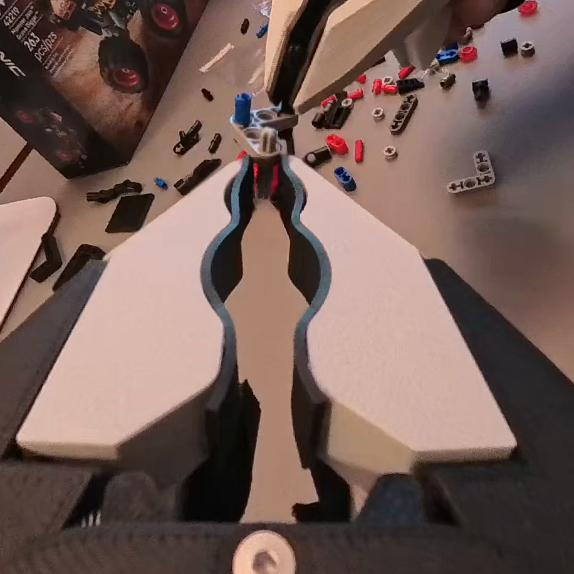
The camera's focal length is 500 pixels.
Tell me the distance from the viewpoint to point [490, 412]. That's 7.2 cm.
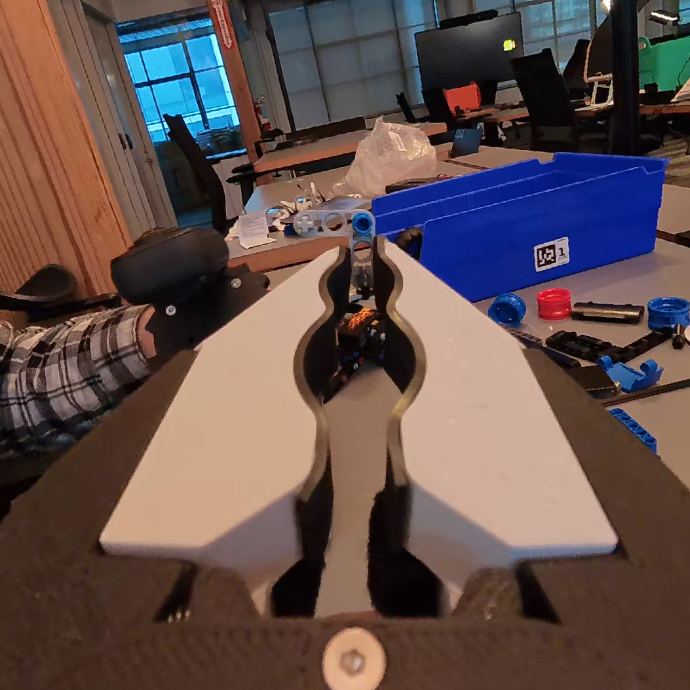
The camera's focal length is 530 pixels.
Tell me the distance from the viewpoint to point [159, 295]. That's 23.5 cm.
